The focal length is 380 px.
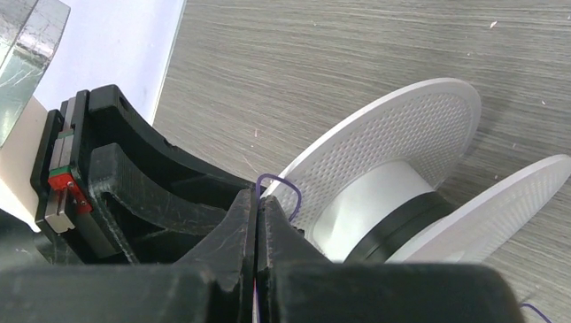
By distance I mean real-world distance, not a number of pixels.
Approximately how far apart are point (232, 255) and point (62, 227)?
0.08 metres

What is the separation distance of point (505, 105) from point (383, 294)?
321mm

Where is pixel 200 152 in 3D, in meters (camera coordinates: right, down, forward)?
(-0.122, -0.013, 0.544)

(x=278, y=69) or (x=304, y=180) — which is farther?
(x=278, y=69)

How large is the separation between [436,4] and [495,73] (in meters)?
0.09

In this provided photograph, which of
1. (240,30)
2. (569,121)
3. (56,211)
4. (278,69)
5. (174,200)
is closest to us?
(56,211)

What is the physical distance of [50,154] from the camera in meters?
0.14

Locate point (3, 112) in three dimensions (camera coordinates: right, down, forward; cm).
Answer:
(-8.6, -1.5, 11.1)

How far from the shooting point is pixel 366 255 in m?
0.21

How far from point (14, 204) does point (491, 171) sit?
1.024 ft

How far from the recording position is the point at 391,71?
369 millimetres

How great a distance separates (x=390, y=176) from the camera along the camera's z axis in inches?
8.81

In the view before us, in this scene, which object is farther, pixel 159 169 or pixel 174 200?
pixel 159 169

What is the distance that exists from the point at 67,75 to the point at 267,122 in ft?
1.21

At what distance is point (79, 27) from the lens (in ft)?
1.93

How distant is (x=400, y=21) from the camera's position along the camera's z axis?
0.37 meters

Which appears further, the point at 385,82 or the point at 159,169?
the point at 385,82

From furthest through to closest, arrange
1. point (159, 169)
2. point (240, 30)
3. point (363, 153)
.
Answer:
1. point (240, 30)
2. point (363, 153)
3. point (159, 169)

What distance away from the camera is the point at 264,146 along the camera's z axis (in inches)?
18.33

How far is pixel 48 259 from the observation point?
0.14 metres

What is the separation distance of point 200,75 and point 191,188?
40.7cm

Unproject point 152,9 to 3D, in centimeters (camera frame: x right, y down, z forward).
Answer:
(-23.6, -27.0, 66.3)

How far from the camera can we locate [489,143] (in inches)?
12.20
